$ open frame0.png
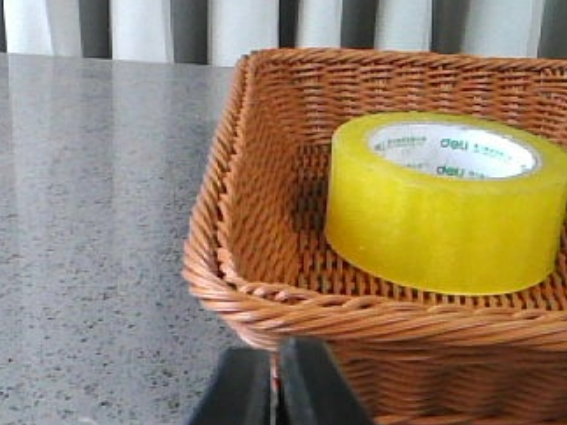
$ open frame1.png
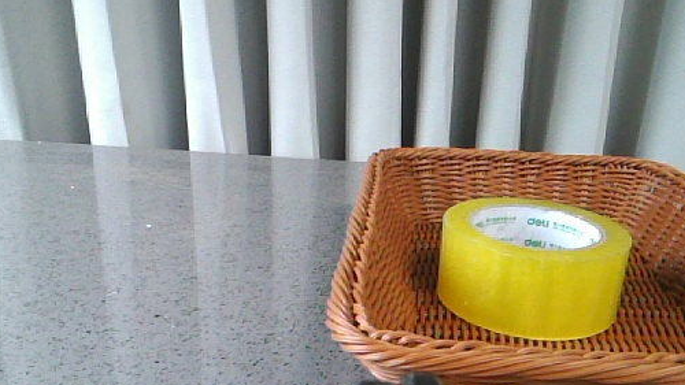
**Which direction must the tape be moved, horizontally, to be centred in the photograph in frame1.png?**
Left

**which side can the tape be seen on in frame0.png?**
Right

